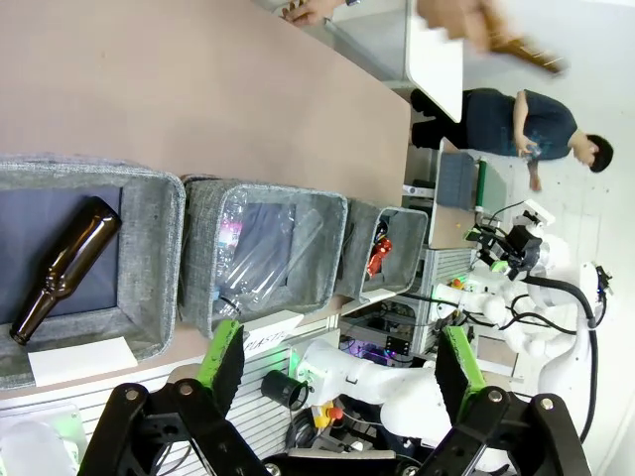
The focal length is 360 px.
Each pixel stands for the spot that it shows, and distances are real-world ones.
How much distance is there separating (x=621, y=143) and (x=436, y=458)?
9.663 feet

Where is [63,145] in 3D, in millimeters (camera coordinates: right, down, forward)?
(-268, -115, 288)

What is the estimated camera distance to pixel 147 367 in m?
0.455

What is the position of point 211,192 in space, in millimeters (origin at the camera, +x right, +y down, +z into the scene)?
(-134, -75, 405)

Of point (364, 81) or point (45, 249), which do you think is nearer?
point (45, 249)

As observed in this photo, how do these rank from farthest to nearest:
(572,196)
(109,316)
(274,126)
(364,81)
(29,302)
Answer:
(572,196) > (364,81) > (274,126) > (109,316) > (29,302)

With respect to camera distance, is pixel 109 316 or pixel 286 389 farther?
pixel 286 389

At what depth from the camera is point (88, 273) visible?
0.367 metres

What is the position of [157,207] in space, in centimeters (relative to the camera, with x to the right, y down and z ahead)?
(-18.9, -5.5, 37.2)

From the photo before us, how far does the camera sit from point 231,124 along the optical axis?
0.478m

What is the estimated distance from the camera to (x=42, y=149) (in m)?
0.271

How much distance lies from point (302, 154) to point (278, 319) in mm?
292

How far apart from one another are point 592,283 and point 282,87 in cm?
71.3

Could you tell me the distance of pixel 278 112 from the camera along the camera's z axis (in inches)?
21.93

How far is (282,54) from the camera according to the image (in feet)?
1.773

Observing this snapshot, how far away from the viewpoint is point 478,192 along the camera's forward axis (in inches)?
60.29

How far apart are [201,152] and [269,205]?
0.157 metres

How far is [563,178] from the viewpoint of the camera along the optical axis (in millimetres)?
2250

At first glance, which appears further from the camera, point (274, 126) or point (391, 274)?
point (391, 274)

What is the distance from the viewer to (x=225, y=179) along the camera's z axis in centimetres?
45.6

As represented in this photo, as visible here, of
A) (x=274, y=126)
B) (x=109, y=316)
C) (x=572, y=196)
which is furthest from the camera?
(x=572, y=196)

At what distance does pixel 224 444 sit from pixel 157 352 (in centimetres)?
34.7

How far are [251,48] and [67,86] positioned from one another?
29.7 cm
